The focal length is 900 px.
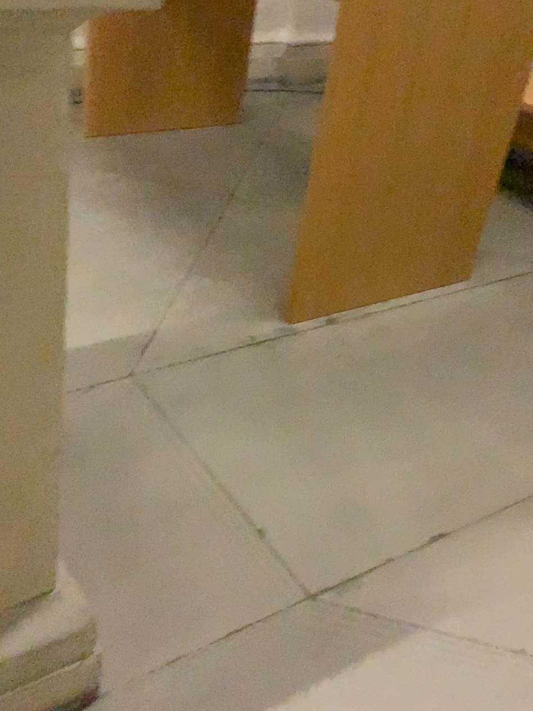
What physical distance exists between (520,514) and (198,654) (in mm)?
905

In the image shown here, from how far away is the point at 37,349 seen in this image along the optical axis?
49.6 inches

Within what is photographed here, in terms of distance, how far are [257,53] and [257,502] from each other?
3.20 m

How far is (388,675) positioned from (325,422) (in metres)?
0.77

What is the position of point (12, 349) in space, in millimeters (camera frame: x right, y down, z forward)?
(-347, -8, 1236)

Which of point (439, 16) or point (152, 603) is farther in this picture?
point (439, 16)

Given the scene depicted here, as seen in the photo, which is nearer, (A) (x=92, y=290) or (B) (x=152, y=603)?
(B) (x=152, y=603)

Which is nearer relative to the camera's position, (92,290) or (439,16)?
(439,16)

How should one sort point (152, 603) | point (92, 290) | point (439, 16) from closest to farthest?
point (152, 603)
point (439, 16)
point (92, 290)

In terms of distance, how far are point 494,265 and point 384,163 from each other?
0.88 meters

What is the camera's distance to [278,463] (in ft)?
7.40

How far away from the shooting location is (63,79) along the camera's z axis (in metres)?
1.06

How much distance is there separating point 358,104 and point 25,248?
1.52m

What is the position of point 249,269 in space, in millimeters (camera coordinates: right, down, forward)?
(-59, -294, 3055)

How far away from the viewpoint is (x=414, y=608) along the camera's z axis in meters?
1.95

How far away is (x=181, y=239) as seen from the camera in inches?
124

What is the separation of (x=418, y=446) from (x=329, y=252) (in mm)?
690

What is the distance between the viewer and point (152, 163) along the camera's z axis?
3685 mm

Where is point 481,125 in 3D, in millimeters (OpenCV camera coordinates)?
(687, -732, 2811)

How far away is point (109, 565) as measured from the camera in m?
1.92

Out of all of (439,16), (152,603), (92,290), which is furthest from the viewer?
(92,290)

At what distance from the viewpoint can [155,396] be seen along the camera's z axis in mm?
2402

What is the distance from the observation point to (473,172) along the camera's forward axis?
9.54ft
